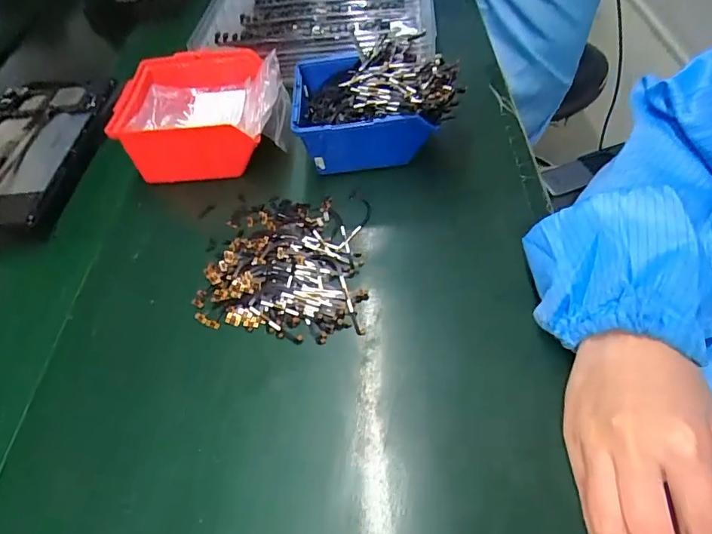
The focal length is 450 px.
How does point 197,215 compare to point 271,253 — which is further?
point 197,215

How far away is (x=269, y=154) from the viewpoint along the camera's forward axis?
0.425 m

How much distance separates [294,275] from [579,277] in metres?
0.202

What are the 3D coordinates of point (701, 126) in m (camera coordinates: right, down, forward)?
(0.223, -0.091, 0.294)

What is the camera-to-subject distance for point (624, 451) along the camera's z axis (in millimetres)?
212

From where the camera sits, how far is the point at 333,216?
396 millimetres

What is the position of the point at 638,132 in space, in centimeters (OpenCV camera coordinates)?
(19.8, -9.4, 31.8)

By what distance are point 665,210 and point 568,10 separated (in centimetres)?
59.2

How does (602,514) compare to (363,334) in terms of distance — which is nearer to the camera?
(602,514)

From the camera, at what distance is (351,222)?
0.391 metres

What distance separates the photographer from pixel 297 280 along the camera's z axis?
1.172ft

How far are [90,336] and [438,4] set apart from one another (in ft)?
2.296

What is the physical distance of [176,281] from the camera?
0.377 metres

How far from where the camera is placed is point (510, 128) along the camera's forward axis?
0.431 metres

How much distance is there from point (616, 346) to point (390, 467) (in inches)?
5.76

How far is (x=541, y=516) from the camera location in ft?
0.801

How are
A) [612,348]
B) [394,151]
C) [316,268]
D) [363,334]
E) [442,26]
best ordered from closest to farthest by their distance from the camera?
[612,348], [363,334], [316,268], [394,151], [442,26]

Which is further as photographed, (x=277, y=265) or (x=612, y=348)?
(x=277, y=265)

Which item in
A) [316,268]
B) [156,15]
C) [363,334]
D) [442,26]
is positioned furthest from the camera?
[156,15]

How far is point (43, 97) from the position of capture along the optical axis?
1.741 feet

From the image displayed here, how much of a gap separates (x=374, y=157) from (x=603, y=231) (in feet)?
0.671

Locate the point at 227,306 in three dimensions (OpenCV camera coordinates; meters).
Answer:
(-0.099, 0.031, 0.352)

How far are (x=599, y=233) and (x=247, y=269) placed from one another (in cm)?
25.3
